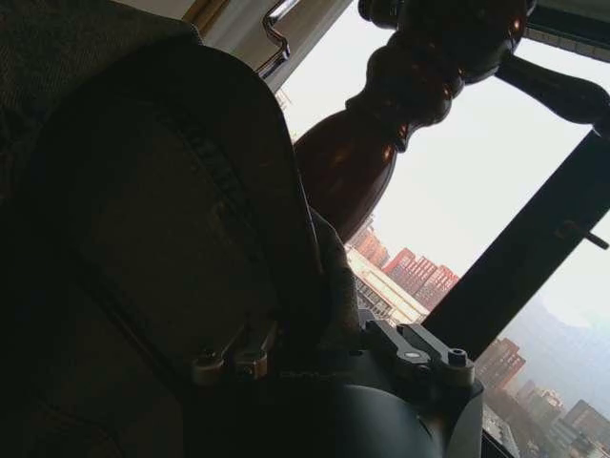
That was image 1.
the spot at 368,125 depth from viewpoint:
10 inches
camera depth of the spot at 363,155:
10 inches
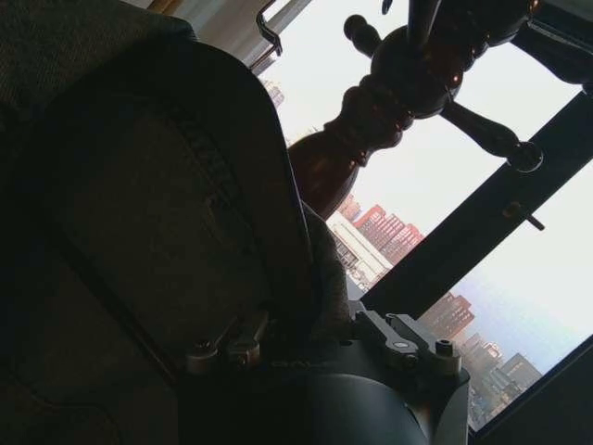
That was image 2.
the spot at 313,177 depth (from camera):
14 inches
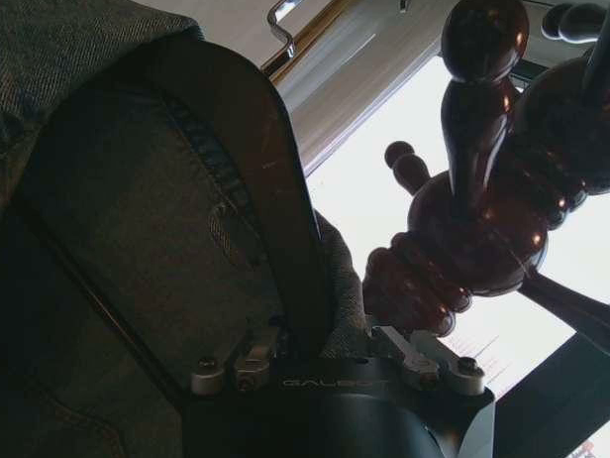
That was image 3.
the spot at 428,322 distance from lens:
9 inches
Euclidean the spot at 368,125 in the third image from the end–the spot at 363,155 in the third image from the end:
1 inch
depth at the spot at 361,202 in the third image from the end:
11 inches
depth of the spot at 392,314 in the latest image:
10 inches
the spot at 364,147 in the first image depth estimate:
10 inches
